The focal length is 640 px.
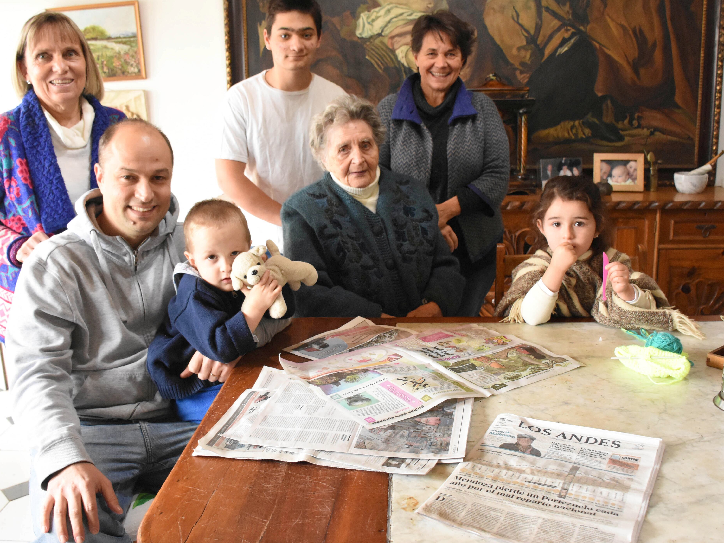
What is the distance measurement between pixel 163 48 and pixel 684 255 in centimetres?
347

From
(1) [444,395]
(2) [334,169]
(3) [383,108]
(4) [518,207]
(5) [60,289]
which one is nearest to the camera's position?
(1) [444,395]

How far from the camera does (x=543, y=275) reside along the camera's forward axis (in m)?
1.79

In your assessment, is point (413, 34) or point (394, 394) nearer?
point (394, 394)

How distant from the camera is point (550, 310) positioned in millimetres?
1743

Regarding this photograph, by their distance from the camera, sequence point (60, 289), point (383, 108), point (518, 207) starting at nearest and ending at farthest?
point (60, 289), point (383, 108), point (518, 207)

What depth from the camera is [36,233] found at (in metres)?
1.93

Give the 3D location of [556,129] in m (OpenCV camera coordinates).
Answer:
(1.23, -0.90, 4.01)

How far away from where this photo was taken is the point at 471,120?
2469 millimetres

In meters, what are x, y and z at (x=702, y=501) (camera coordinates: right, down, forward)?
(0.49, 0.33, 0.93)

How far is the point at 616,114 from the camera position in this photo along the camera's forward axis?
3.99m

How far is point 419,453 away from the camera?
106 cm

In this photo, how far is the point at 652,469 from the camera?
39.5 inches

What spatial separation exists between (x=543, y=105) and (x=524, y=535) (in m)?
3.56

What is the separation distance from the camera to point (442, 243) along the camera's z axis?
2.25 metres

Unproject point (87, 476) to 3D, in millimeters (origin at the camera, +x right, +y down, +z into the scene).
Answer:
(-540, 405, 1248)

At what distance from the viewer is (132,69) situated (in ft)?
13.5

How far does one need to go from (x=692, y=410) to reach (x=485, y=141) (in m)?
1.49

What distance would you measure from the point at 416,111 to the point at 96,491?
5.75ft

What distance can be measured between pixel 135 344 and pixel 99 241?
28cm

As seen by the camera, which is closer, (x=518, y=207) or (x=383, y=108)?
(x=383, y=108)

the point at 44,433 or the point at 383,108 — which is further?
the point at 383,108

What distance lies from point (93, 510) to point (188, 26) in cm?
354
